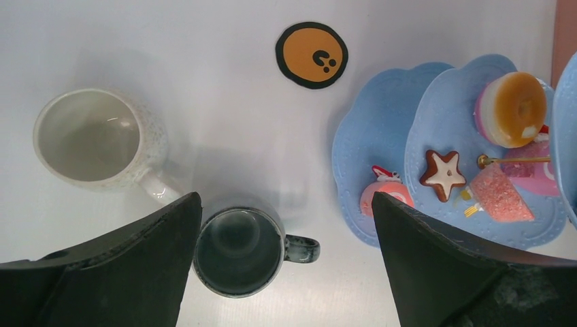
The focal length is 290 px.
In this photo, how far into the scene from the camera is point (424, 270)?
0.308ft

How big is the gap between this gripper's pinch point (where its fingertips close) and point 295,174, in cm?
20.4

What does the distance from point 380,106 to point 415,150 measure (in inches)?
4.68

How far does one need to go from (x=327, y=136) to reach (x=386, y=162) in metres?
0.08

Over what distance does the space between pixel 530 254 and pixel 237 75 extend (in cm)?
31.7

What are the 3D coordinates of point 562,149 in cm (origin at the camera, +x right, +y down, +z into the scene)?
(16.5, -0.9, 17.6)

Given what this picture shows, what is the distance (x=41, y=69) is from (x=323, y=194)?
32.9 centimetres

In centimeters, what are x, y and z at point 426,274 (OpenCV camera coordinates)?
(4.3, 3.5, 9.2)

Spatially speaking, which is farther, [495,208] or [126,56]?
[126,56]

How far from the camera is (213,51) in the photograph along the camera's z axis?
0.33 metres

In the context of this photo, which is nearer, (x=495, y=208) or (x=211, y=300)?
(x=495, y=208)

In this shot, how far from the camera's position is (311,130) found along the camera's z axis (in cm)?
35.8

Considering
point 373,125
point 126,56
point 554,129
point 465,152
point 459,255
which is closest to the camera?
point 459,255

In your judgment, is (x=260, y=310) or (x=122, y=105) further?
(x=260, y=310)

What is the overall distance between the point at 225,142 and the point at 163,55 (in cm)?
11.5

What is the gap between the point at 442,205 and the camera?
0.27 m

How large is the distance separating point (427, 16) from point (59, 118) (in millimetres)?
440

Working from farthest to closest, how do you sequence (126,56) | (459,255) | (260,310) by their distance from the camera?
(260,310), (126,56), (459,255)

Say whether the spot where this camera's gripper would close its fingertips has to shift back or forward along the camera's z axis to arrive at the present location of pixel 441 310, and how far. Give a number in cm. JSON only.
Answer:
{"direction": "back", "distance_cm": 6.6}

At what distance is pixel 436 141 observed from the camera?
27.6cm

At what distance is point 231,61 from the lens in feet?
1.10

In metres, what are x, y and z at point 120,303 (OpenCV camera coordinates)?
(-0.045, 0.037, 0.077)

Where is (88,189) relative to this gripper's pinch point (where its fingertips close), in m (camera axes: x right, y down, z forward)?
(-0.159, 0.002, 0.082)

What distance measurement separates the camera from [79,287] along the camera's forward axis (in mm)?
62

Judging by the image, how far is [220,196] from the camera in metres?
0.33

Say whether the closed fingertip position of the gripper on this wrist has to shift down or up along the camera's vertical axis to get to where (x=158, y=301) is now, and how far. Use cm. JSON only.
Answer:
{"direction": "down", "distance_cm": 2.9}

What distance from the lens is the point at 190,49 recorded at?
0.33m
